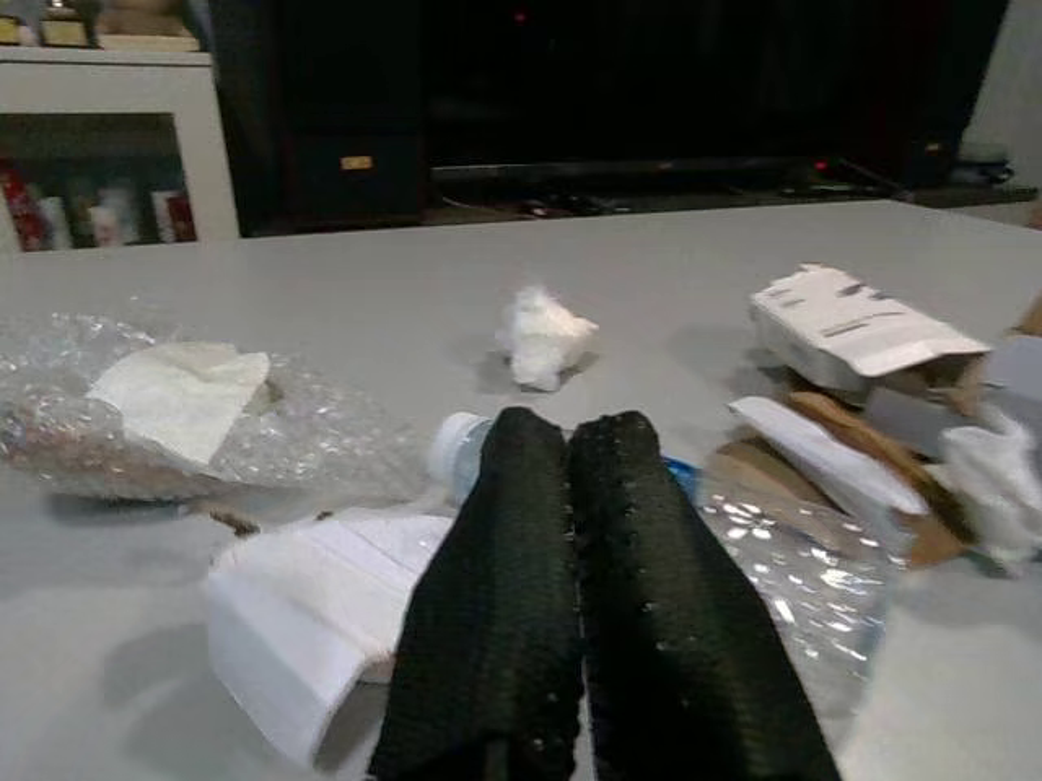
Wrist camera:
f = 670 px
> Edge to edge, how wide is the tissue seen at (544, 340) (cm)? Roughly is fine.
4 cm
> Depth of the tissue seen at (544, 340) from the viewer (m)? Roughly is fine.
0.33 m
